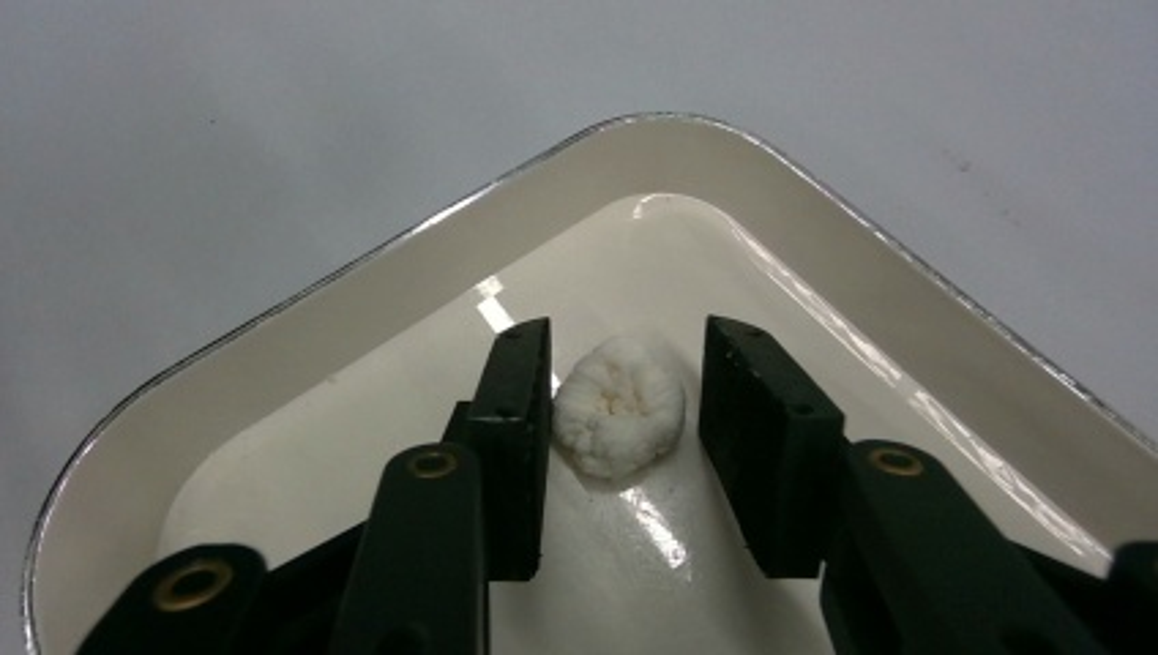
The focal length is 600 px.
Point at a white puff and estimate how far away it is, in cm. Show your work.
Location: (621, 397)
Opposite edges: (573, 457), (662, 368)
Apparent size = √((662 - 573)² + (457 - 368)²) = 126 px
Actual size ≈ 2.1 cm
Depth = focal length · actual size / apparent size = 600 · 2.1 / 126 = 10.0 cm
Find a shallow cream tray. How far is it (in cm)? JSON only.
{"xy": [662, 225], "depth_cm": 13.5}
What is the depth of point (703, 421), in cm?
10.6
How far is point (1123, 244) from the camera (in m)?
0.130
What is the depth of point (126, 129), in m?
0.161
